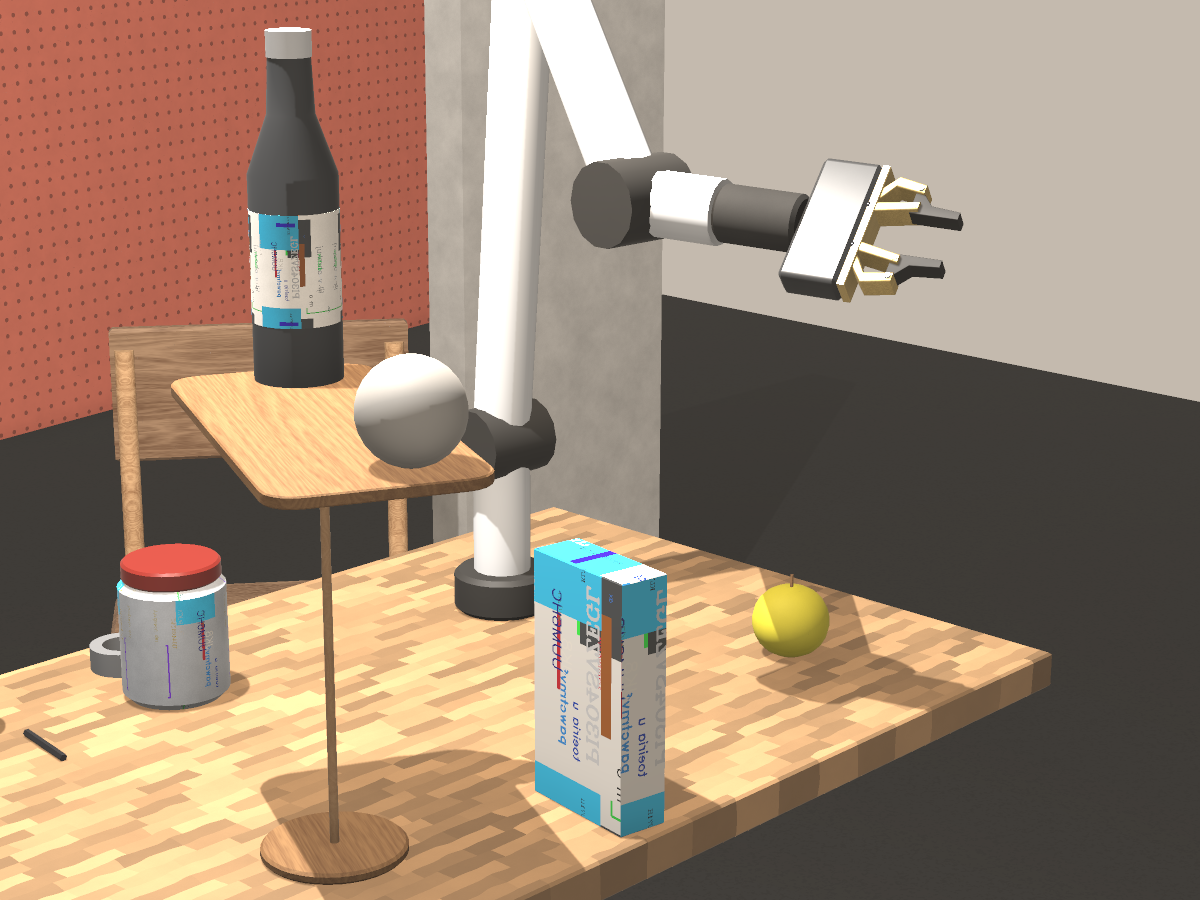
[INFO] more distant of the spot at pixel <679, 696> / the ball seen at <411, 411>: The spot at pixel <679, 696>
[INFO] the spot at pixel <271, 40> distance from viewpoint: 4.9 ft
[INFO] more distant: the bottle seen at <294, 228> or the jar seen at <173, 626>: The jar
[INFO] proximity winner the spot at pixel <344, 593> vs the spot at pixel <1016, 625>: The spot at pixel <344, 593>
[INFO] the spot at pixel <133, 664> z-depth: 5.8 ft
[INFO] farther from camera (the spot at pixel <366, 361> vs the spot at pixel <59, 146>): The spot at pixel <59, 146>
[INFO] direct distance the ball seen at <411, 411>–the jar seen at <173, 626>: 1.6 ft
